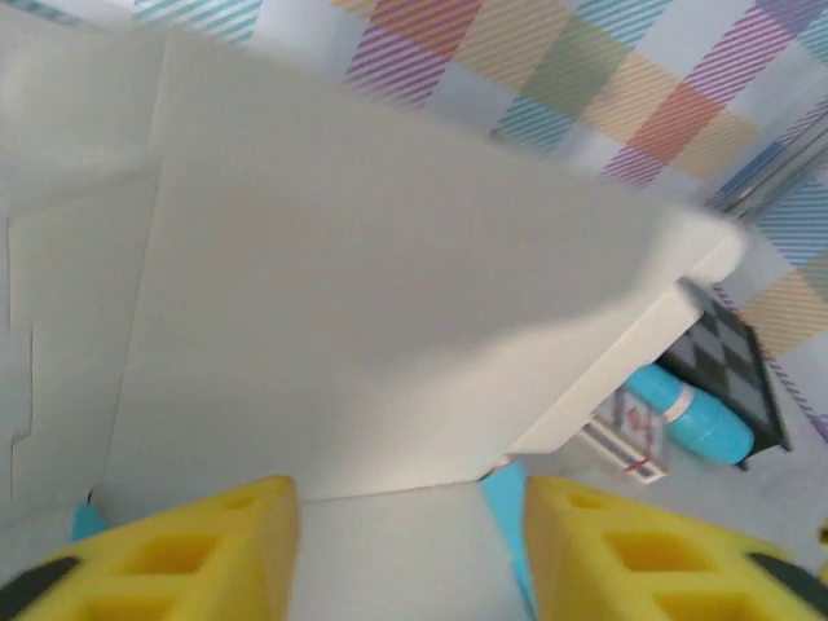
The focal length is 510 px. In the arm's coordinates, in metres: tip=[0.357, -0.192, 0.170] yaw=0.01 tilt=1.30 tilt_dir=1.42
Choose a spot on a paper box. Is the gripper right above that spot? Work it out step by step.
Paper box: at (388, 285)
Going straight down, the gripper lands: below the picture
Offset right in the picture ~ -0.001 m
Offset up in the picture ~ 0.071 m
Picture right, in the arm's axes = (cos(yaw), sin(yaw)) = (cos(0.01), sin(0.01)) = (1.000, 0.010)
Picture up, in the arm's axes = (-sin(yaw), cos(yaw)) = (-0.010, 1.000)
Move = offset right * picture right + offset up * picture up = -0.001 * (1.000, 0.010) + 0.071 * (-0.010, 1.000) = (-0.002, 0.071) m
Goal = tip + move = (0.357, -0.192) + (-0.002, 0.071) = (0.355, -0.121) m
Length of the move = sqrt((-0.002)**2 + 0.071**2) = 0.071 m
Lined up (within 0.02 m)? 0.071 >= 0.02, so no
